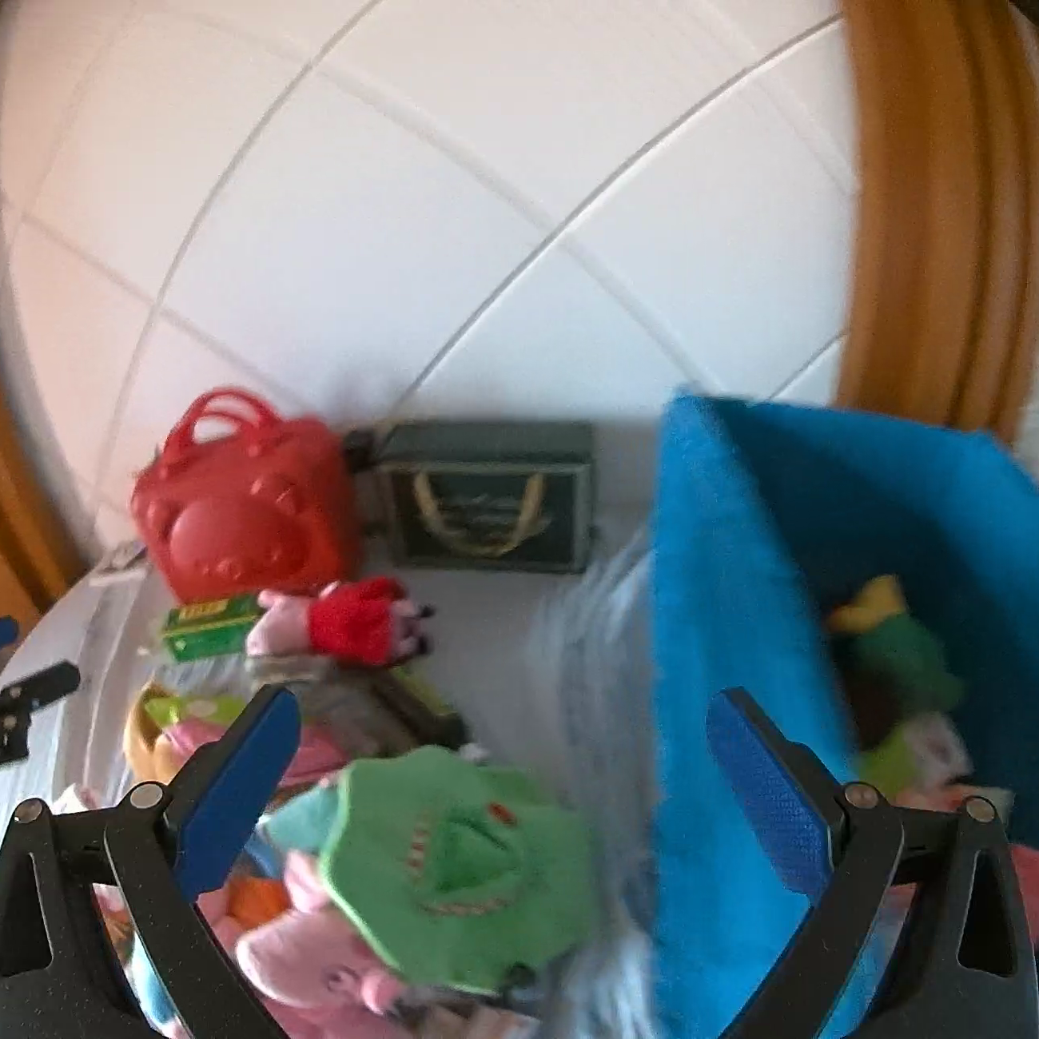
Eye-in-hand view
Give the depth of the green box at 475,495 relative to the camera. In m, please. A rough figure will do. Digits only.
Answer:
0.60
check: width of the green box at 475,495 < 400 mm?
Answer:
Yes
